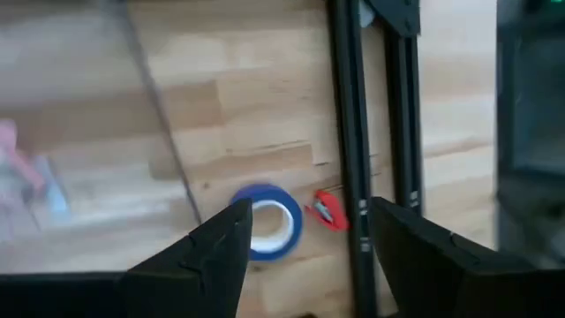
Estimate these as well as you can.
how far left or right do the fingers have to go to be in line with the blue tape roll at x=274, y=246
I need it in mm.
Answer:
23 mm left
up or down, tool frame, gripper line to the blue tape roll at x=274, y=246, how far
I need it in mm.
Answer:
108 mm down
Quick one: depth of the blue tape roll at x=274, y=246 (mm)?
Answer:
about 255 mm
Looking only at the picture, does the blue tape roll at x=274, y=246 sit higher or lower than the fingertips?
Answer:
lower
